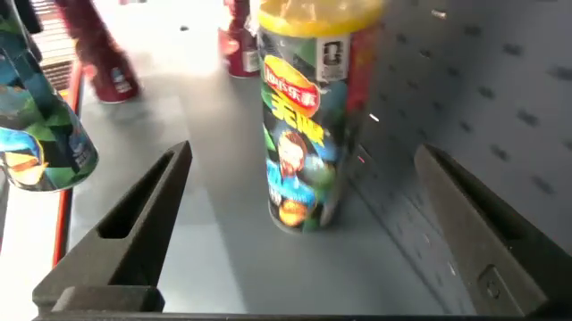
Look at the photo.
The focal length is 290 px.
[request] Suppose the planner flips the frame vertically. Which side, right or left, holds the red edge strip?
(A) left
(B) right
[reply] A
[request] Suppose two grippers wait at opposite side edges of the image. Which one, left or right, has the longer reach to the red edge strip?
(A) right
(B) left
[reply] A
